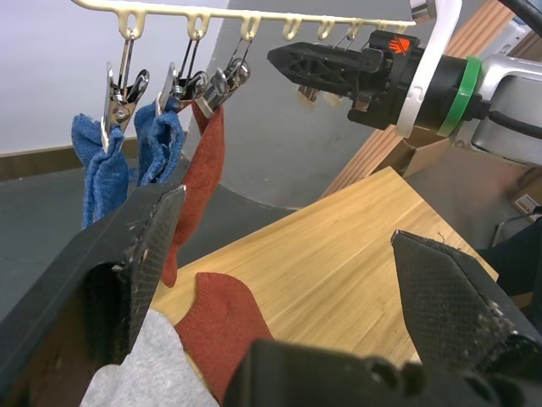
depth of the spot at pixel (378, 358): 54 millimeters.
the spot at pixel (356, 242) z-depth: 493 millimeters.
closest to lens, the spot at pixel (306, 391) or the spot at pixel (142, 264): The spot at pixel (306, 391).
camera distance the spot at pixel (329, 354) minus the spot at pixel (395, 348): -345 millimeters.
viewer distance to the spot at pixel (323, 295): 419 millimeters.
